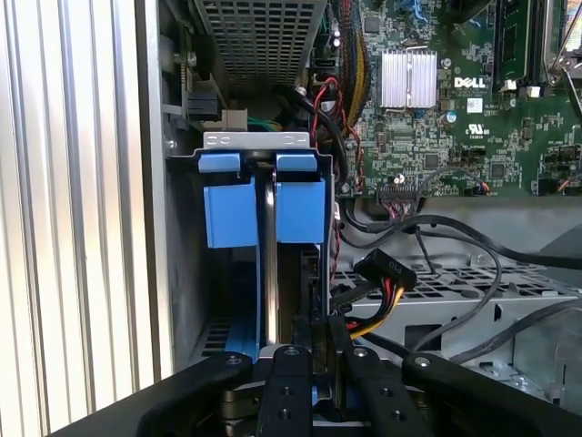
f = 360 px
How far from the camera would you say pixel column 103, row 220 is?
11.9 in

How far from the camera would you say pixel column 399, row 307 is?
8.8 in

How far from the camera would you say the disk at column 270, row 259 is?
6.3 in

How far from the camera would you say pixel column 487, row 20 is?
11.3 in

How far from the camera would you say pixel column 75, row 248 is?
11.9 in

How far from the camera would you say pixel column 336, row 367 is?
4.6 in

